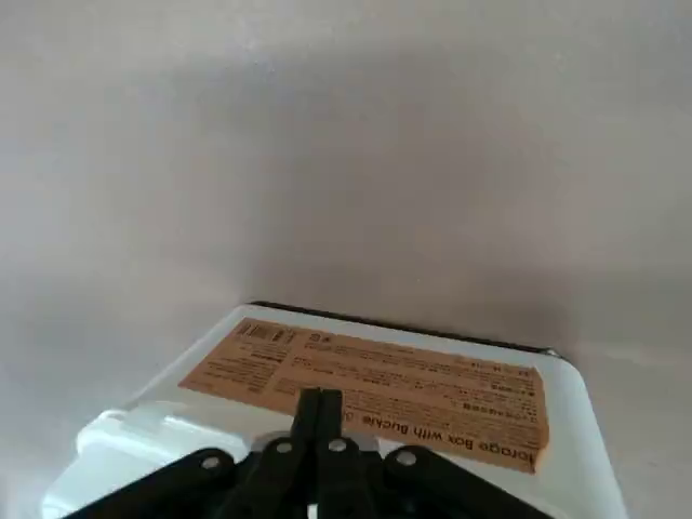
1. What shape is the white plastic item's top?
Roughly rectangular with rounded corners
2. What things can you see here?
A white storage box, a brown label, a black gripper
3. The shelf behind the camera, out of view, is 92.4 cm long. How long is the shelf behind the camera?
92.4 cm
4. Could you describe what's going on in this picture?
A white plastic container with a brown printed label sits on a plain, pale, slightly shiny surface. The black fingers of a gripper reach in from the bottom edge, in front of the container. The label's text appears upside down from this view.
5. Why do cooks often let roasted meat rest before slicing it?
Resting helps the meat hold on to its juices when it is cut.
6. What is the distance between the camera and the surface at (669, 421) in centimetres? Digits only.
21.0
7. Depth to the surface at (407, 56), please. (in centimetres) Digits only.
17.5
8. Tell me: the surface at (453, 456) or the orange label located at (377, 376), which is nearer the camera?
surface at (453, 456)
